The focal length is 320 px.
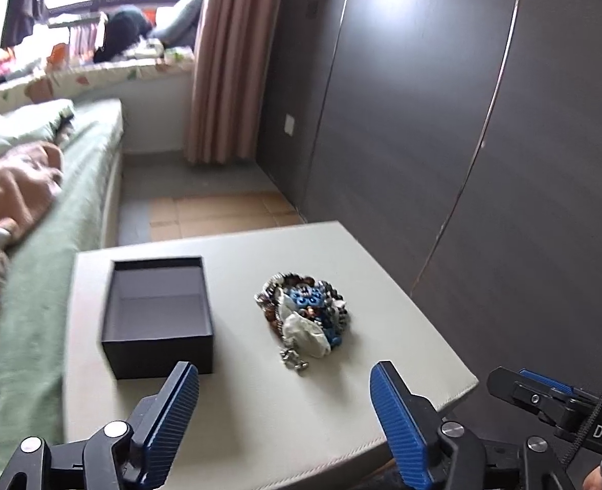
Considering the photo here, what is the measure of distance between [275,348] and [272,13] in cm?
178.8

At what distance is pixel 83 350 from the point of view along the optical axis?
0.843 feet

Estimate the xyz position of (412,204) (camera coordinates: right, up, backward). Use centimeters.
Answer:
(32.0, 12.1, -86.3)

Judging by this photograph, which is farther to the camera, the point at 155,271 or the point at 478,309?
the point at 478,309

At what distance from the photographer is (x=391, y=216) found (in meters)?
0.946

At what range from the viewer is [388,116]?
0.901 m

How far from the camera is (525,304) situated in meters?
0.553

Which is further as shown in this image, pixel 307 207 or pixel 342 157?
pixel 307 207

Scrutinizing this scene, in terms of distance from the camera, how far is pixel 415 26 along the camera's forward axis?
0.724 metres

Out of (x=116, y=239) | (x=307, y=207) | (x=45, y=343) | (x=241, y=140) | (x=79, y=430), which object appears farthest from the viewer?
(x=241, y=140)

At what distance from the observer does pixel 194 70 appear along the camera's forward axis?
1.412m

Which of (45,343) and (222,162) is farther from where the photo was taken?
(222,162)

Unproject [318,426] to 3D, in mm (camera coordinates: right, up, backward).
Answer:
(18, -164, -252)

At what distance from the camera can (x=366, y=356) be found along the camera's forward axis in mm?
333

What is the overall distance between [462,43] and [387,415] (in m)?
0.863

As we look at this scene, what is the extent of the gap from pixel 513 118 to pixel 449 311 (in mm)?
512

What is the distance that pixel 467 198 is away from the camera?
688 millimetres

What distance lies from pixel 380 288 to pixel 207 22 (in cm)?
156.5

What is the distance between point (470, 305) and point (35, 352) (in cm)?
84.8

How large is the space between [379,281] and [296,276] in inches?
5.41

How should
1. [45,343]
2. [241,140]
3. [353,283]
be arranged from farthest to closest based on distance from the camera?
[241,140], [353,283], [45,343]

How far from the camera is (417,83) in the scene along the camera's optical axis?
0.772 metres

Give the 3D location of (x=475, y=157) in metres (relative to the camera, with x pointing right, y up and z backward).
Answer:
(0.416, 0.218, -0.652)
